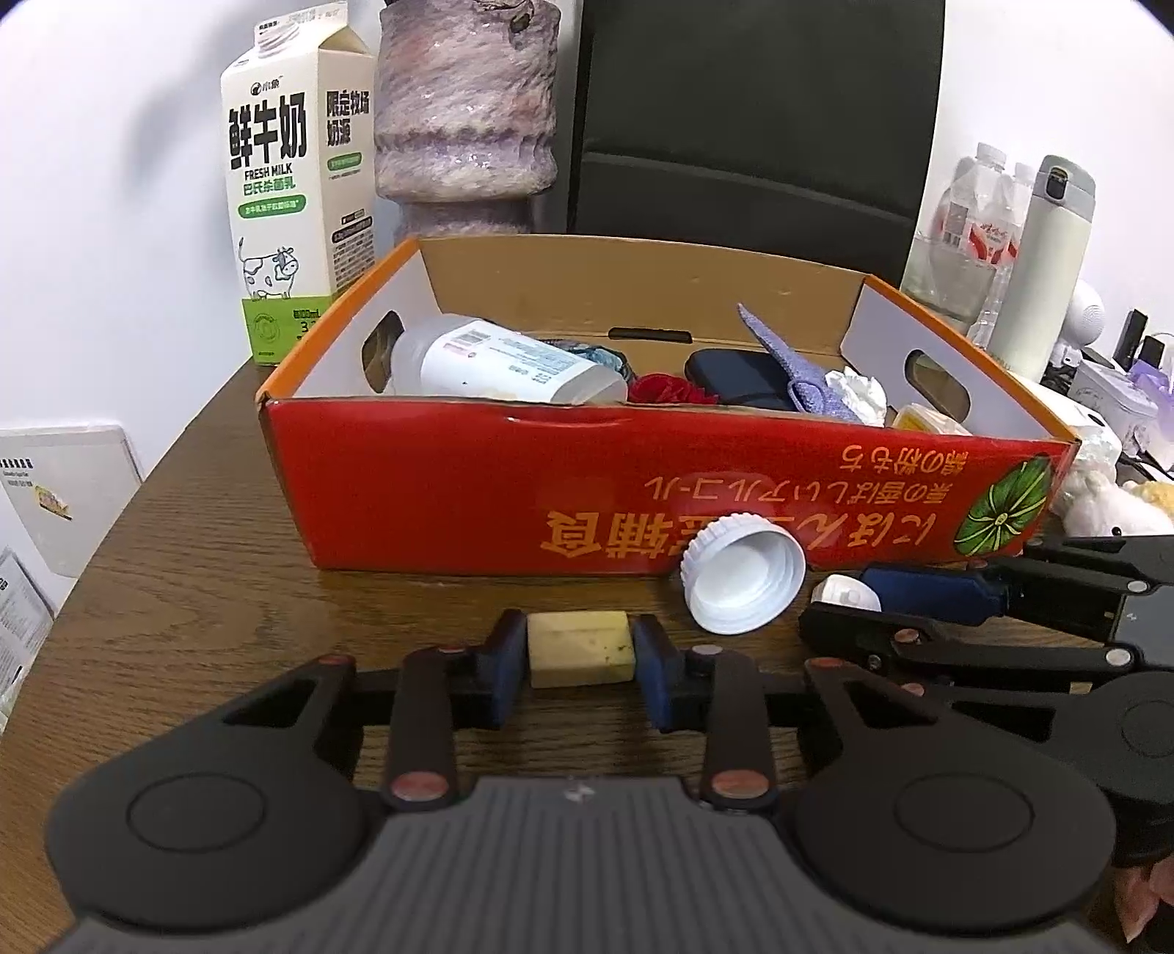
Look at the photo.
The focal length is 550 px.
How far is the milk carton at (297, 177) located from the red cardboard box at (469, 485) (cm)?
~22.6 cm
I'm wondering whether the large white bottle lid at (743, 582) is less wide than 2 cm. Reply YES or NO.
NO
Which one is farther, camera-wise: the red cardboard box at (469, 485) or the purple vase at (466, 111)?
The purple vase
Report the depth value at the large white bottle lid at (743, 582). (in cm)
~17.5 cm
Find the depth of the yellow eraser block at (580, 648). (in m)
~0.141 m
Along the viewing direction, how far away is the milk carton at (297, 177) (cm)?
~23.7 cm
